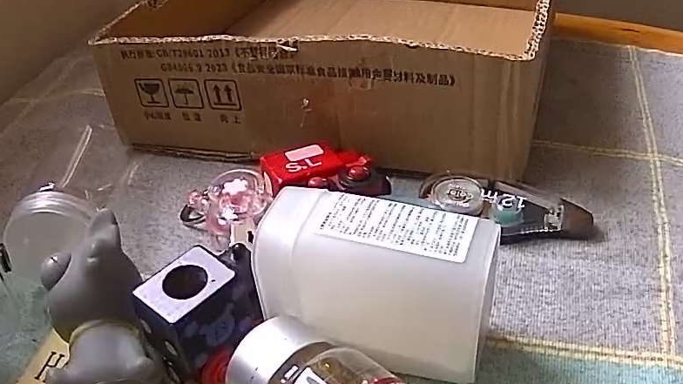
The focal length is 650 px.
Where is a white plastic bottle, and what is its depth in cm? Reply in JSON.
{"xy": [382, 274], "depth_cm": 22.1}
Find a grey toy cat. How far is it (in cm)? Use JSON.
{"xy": [99, 309], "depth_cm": 23.6}
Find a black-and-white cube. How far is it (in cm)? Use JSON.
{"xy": [195, 300], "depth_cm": 22.4}
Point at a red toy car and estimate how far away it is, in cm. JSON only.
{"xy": [313, 170], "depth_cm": 31.3}
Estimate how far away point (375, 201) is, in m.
0.23
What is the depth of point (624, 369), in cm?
24.9
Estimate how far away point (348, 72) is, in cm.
31.3
